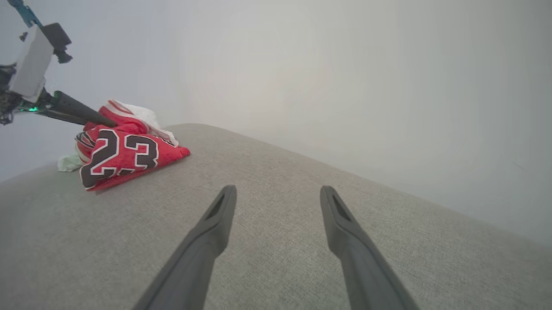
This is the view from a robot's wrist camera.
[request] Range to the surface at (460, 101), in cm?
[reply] Somewhere near 35.2 cm.
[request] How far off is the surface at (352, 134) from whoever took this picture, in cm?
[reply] Approximately 49.2 cm.
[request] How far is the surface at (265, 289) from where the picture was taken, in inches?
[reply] The surface at (265, 289) sits about 6.7 in away.
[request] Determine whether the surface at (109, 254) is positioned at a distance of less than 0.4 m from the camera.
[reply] Yes
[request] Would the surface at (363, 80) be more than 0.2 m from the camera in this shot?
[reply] Yes
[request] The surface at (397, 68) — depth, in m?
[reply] Depth: 0.390 m.
